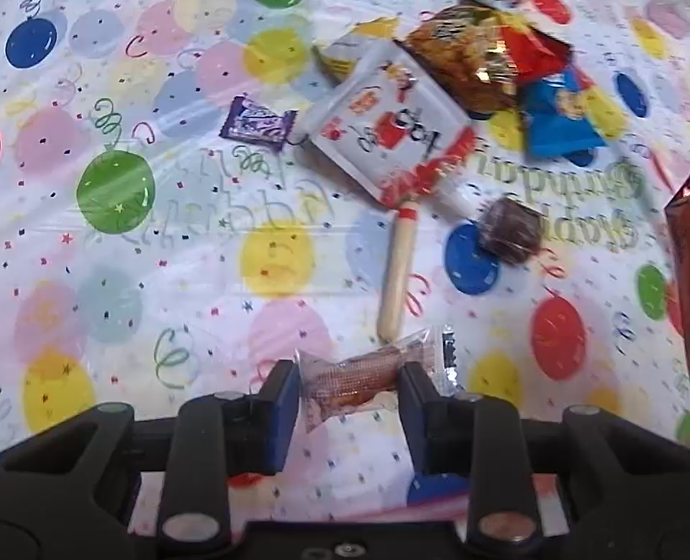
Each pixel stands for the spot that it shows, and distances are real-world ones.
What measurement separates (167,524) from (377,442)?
0.222 m

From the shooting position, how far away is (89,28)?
0.304 meters

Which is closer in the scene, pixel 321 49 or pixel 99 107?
pixel 99 107

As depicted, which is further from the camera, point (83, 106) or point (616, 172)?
point (616, 172)

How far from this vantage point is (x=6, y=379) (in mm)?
235

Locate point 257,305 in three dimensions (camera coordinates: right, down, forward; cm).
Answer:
(-4.6, 1.4, 28.0)

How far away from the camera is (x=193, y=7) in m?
0.327

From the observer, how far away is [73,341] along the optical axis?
25.0cm

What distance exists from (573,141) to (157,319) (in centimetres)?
29.8

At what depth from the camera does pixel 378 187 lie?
11.78 inches

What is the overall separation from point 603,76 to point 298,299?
333 mm

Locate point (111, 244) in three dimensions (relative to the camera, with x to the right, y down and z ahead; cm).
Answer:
(-12.6, -1.8, 27.0)

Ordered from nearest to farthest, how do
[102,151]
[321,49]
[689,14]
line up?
[102,151] → [321,49] → [689,14]

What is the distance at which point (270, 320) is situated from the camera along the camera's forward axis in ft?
0.917

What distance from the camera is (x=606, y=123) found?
375 millimetres

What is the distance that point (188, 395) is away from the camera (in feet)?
0.849

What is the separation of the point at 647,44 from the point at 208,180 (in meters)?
0.453
